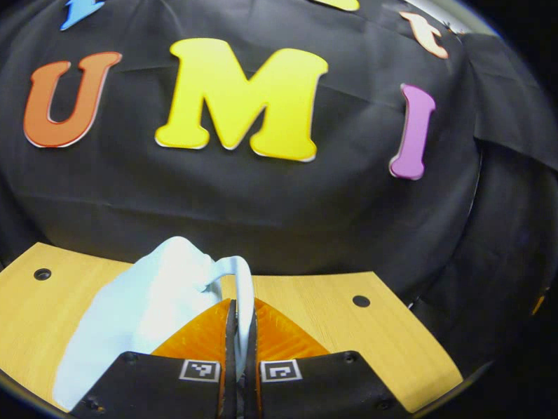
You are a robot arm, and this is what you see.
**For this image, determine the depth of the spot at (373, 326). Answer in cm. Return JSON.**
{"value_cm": 40.9}

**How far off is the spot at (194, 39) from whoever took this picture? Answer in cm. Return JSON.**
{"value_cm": 29.4}

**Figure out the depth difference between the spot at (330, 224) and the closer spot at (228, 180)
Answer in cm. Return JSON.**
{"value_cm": 9.4}

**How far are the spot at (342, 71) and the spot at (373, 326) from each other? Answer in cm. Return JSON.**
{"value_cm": 63.4}

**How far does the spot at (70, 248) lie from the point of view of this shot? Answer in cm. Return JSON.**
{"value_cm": 41.0}

